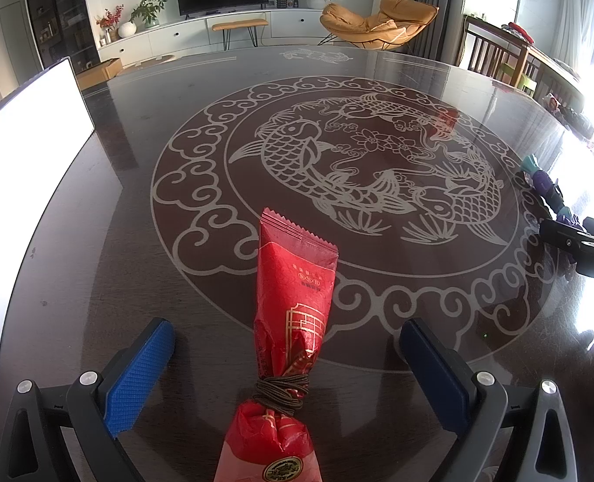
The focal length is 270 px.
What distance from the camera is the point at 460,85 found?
0.342 metres

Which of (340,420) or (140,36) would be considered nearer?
(340,420)

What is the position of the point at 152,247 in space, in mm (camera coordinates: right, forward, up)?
(-83, 139, -4)

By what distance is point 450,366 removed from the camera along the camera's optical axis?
0.232 ft

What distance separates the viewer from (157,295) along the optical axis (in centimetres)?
12.2

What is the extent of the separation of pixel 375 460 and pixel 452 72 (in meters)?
0.606

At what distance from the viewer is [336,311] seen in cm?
12.2

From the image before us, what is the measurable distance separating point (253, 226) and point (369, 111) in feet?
0.579

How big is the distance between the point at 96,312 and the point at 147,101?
27.0 cm

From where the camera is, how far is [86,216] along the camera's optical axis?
15.3 centimetres

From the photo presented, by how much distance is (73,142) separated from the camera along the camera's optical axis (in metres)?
0.193

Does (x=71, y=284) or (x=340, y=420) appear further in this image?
(x=71, y=284)

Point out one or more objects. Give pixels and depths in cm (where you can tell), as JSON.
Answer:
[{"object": "red snack packet", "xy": [290, 334], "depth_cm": 8.1}, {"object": "TV cabinet", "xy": [194, 34], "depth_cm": 186.4}, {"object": "white board", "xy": [8, 168]}, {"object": "dark glass table", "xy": [187, 124]}, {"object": "orange lounge chair", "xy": [375, 24], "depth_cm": 135.3}]

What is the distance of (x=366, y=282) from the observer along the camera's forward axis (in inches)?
5.15

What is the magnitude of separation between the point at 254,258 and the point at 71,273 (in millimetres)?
121

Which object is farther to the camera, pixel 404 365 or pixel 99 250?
pixel 99 250

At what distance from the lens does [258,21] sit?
1.792 meters

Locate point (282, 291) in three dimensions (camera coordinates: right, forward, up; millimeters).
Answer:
(-5, 86, -16)
